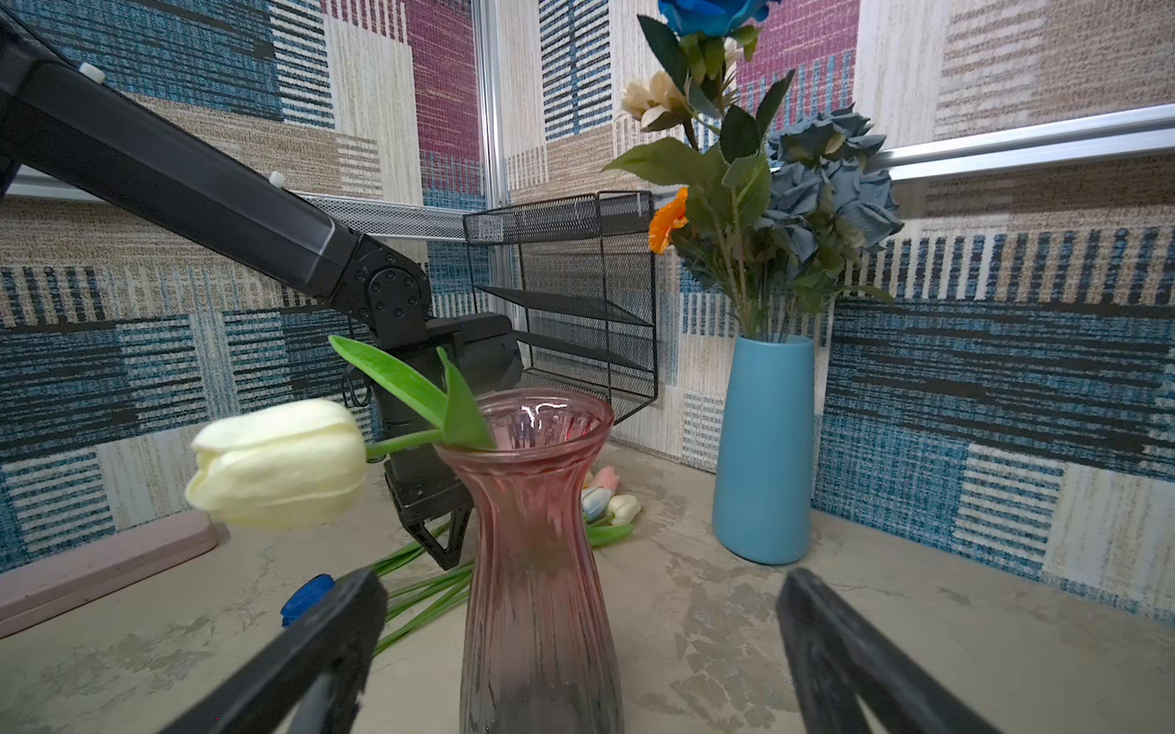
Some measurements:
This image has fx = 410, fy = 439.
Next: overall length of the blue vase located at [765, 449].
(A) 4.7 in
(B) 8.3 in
(B)
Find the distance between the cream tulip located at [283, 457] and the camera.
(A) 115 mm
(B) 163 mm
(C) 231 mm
(A)
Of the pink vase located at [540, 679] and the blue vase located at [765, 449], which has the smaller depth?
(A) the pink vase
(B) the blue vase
(A)
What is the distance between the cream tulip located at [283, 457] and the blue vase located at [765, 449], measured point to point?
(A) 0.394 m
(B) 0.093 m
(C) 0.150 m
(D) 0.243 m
(A)
